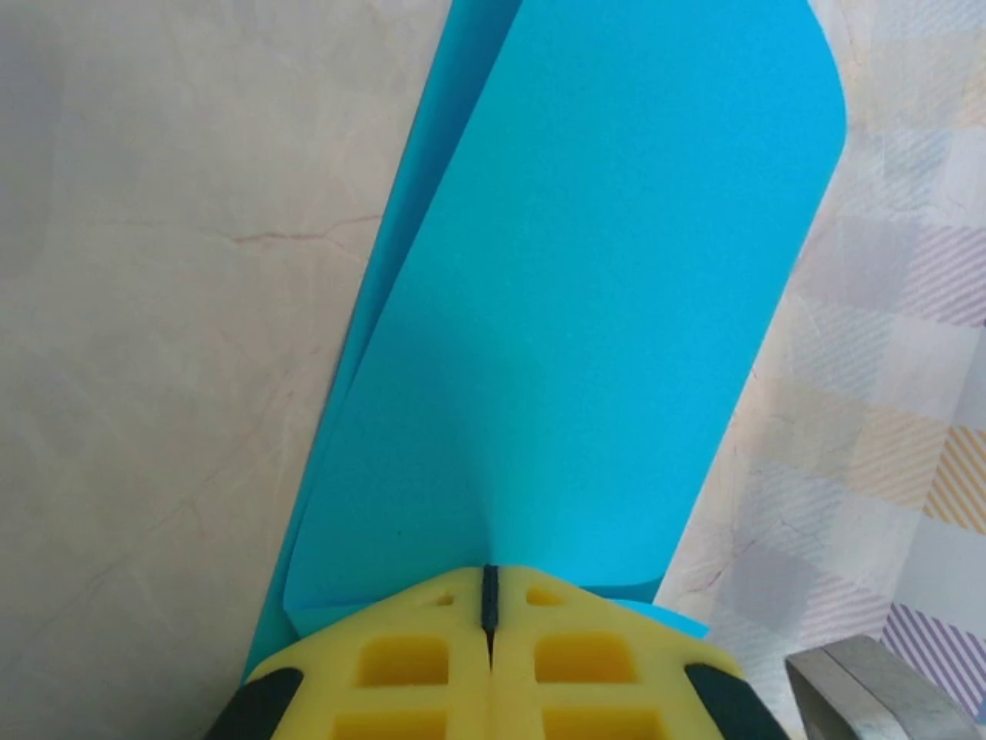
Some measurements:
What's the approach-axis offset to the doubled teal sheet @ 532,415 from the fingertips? 1.0 centimeters.
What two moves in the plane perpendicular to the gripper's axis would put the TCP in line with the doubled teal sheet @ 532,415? 0.6 centimeters right, then 2.7 centimeters up.
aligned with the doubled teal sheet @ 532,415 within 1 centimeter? No.
